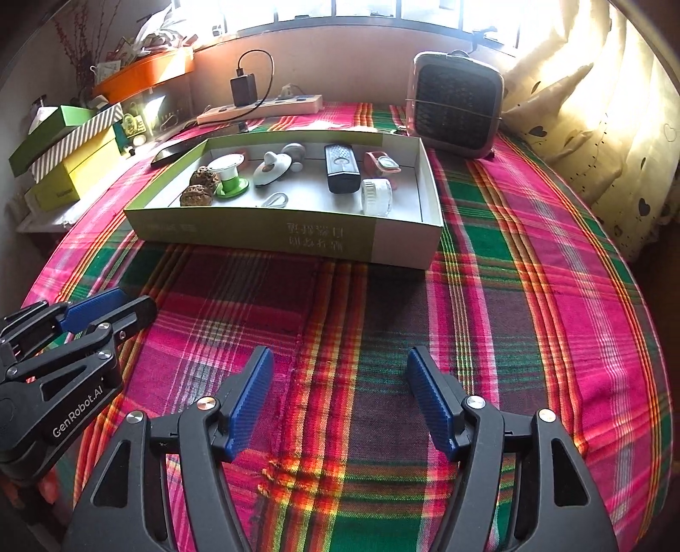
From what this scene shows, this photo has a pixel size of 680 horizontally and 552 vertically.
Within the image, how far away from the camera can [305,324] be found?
13.7cm

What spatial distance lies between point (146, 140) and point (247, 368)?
2.146 feet

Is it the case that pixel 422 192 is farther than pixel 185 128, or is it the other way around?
pixel 185 128

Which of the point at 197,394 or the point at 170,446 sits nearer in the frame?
the point at 170,446

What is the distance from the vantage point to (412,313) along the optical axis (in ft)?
0.459

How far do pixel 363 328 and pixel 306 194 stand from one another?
12.9 cm

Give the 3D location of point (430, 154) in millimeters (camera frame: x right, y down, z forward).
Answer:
(111, -158, 274)

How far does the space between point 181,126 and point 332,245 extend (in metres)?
0.611

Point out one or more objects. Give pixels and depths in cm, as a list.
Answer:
- white round lid (272,168): 20.6 cm
- green-and-white spool (228,174): 19.8 cm
- shallow green-and-white cardboard box (272,236): 15.4 cm
- white cap (376,195): 16.9 cm
- black remote (340,168): 19.5 cm
- pink heater (455,104): 22.6 cm

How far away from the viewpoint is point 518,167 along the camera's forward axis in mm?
285

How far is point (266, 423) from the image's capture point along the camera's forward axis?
0.340ft

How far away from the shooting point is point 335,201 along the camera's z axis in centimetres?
20.3

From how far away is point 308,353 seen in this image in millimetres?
126

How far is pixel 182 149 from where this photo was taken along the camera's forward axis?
0.301 m

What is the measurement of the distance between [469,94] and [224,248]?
29.9 cm

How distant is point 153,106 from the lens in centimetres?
37.5

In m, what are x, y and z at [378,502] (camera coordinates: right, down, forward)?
(0.017, 0.091, 0.080)

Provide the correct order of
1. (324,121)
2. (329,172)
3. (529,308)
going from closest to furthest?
(529,308), (329,172), (324,121)
